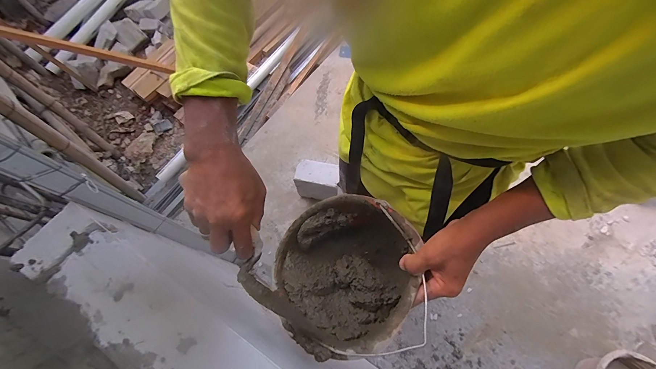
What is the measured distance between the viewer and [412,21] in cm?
21.2

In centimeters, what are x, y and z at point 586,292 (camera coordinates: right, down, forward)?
(108.1, 45.1, 117.6)

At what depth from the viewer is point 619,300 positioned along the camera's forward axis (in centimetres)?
116.4

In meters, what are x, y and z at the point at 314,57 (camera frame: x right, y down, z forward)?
(-0.117, -1.065, 2.362)

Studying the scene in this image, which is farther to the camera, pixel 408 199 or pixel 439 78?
pixel 408 199

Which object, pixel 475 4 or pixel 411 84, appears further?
pixel 411 84

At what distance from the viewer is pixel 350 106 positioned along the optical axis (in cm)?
48.3

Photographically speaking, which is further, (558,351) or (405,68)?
(558,351)

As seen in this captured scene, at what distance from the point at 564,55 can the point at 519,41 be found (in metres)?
0.025

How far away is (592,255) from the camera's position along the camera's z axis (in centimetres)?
123.4

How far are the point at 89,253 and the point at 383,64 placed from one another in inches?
16.78

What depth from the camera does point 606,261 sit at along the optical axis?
1.228m

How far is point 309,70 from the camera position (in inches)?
90.62

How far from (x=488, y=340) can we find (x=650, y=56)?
1250 millimetres

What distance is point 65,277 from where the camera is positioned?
353 mm

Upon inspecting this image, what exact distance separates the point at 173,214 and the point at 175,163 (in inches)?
14.61

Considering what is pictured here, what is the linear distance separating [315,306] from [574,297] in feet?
4.192

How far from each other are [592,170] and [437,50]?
22.0cm

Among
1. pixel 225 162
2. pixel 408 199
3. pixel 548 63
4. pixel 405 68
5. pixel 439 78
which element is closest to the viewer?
pixel 548 63

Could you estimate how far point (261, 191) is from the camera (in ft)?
1.148

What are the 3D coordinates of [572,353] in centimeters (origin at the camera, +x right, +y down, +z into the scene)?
(93.7, 64.8, 107.5)

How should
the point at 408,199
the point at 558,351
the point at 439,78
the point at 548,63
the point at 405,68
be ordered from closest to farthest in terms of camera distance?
the point at 548,63 < the point at 439,78 < the point at 405,68 < the point at 408,199 < the point at 558,351

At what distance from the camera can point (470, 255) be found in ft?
1.121
